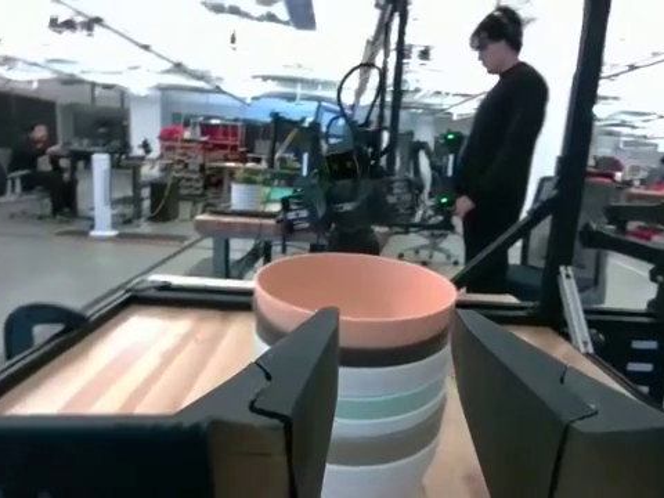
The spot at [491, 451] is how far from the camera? 0.08 m
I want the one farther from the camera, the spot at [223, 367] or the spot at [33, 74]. the spot at [33, 74]
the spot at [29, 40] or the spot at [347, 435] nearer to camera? the spot at [347, 435]
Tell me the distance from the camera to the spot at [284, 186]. 2.33 m
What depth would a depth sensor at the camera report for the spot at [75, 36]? 5.20 m
